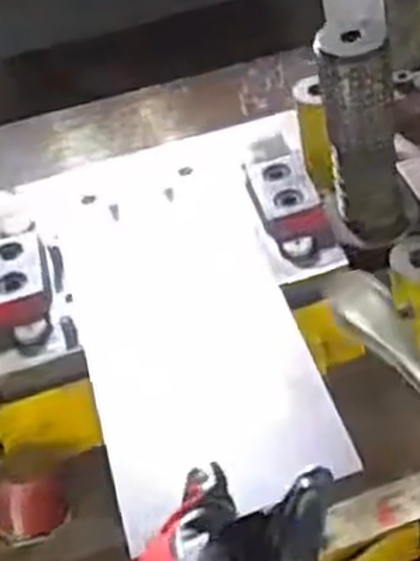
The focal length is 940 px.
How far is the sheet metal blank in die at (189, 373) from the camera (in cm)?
59.0
